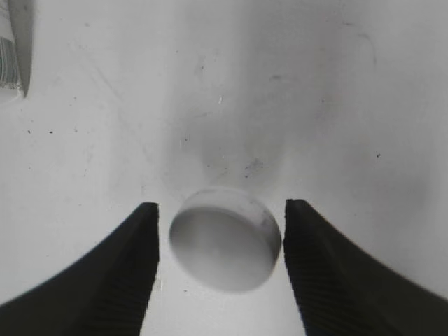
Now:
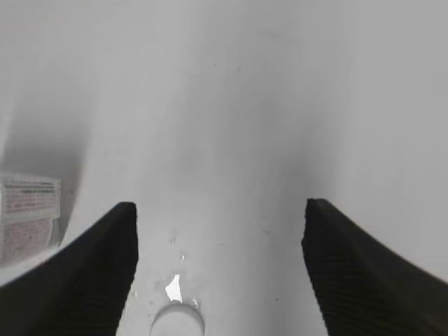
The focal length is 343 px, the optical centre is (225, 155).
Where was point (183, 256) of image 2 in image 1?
[221, 97]
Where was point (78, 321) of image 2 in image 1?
on the gripper
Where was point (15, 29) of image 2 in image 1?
out of view
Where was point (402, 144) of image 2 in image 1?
out of view
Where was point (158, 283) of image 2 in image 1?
[187, 143]
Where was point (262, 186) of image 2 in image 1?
out of view
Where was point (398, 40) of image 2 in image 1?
out of view
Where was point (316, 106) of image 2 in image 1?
out of view
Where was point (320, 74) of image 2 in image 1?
out of view
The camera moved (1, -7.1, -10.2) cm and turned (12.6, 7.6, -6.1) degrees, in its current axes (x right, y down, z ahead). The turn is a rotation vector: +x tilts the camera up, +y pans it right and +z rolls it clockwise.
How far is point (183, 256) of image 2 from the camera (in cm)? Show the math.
In image 1: (221, 97)
Lens distortion: small
With the camera's turn undone = (221, 97) rotated by (-12.6, -7.6, 6.1) degrees = (178, 170)
Shift in y = 170 − 256 = -86 px
Pixels from centre = 170 − 155 = 15 px
Depth = (focal length × move down − pixels from centre × move ahead) ÷ shift = (343 × (-7.1) − 15 × (-10.2)) ÷ (-86) = (-2435.3 − (-153)) ÷ (-86) = -2282.3 ÷ (-86) = 26.5 cm
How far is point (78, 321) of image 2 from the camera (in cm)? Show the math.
In image 1: it moves with the camera, so can't triangulate
Depth ≈ 7.4 cm
